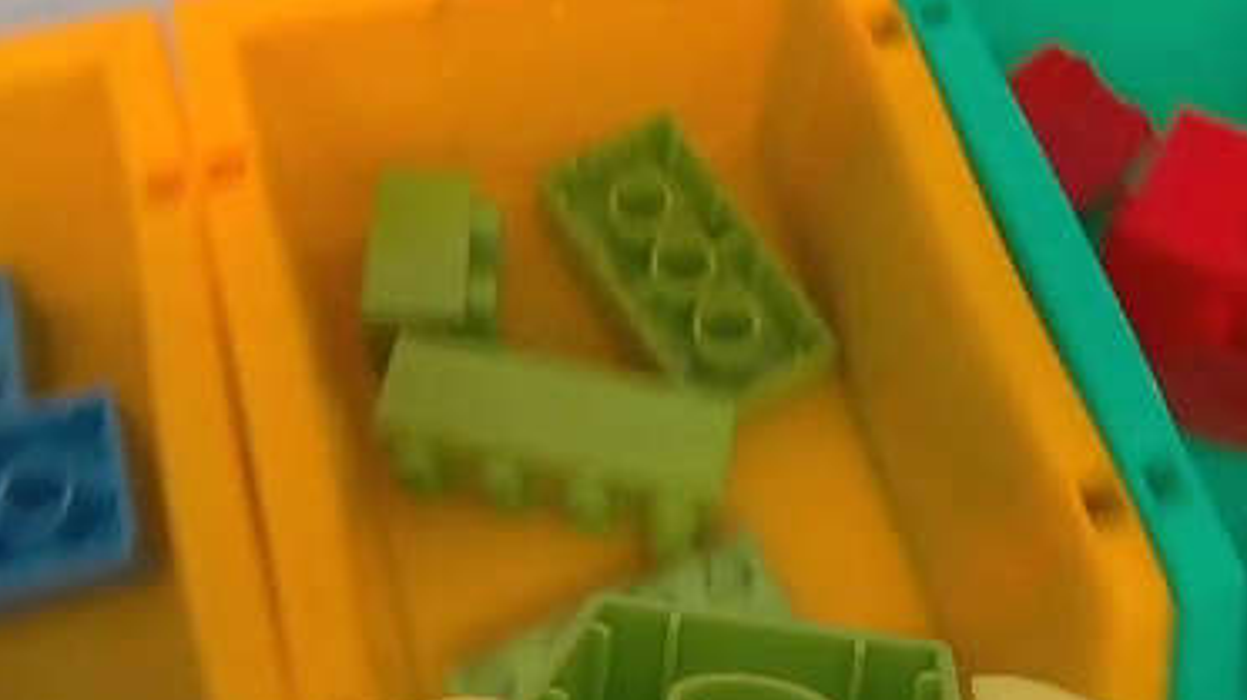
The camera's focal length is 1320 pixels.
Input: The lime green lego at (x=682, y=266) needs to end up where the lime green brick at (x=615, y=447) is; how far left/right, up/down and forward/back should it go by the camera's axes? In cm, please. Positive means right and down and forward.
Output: [-1.1, +3.2, -3.1]
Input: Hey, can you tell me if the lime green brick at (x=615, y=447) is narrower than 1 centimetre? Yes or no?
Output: no
